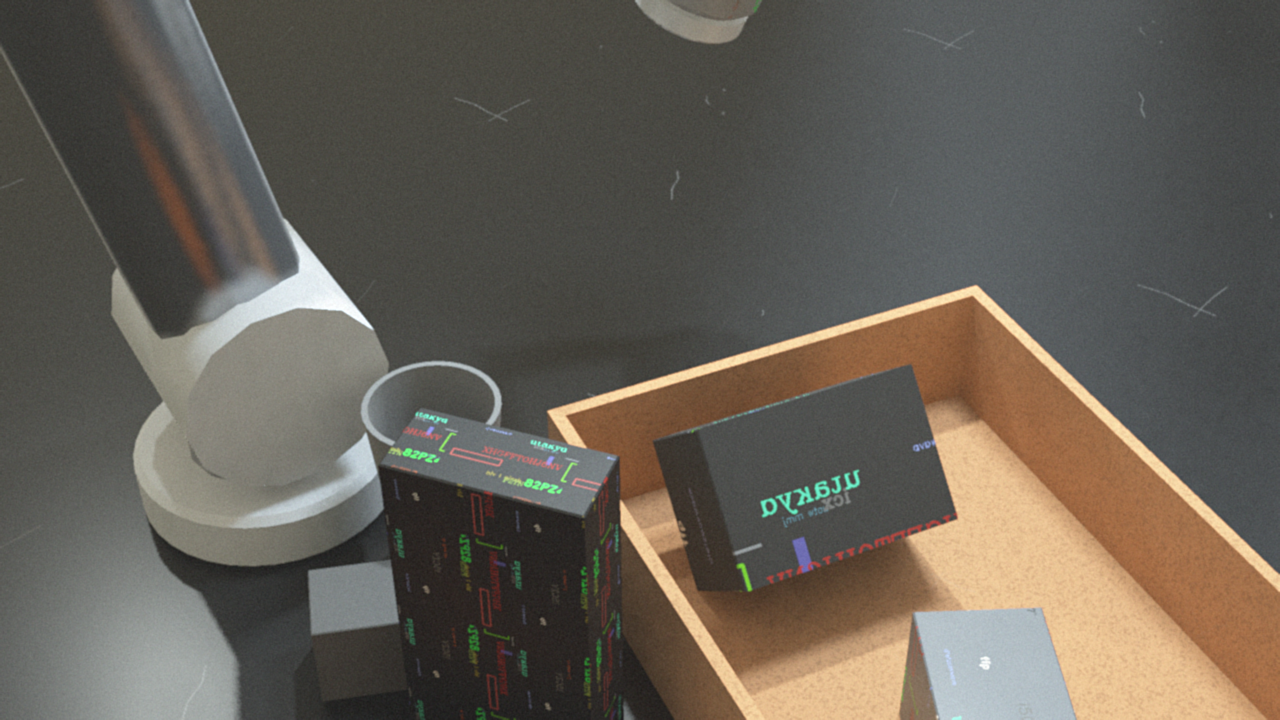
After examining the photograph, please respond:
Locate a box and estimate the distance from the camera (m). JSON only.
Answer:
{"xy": [805, 481], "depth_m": 0.832}

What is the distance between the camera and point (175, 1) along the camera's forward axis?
2.438 ft

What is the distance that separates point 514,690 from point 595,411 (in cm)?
17.3

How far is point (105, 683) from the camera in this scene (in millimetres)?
838

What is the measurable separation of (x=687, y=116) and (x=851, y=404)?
467 mm

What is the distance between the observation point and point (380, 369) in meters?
0.872

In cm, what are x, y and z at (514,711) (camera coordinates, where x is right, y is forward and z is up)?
(-5.7, 77.7, -15.9)

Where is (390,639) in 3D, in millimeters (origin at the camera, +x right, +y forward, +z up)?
(-117, 810, -132)

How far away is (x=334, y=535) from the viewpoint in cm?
90.2

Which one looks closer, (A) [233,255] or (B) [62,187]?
(A) [233,255]

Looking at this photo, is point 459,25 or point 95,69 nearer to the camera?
point 95,69

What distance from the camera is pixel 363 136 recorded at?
4.068ft

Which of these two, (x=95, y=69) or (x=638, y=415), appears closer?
(x=95, y=69)

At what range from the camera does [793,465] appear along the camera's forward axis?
0.831 metres

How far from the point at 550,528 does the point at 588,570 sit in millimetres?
26

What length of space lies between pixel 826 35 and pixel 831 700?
26.81 inches

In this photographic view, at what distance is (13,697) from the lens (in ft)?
2.727

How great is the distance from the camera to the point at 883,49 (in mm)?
1339
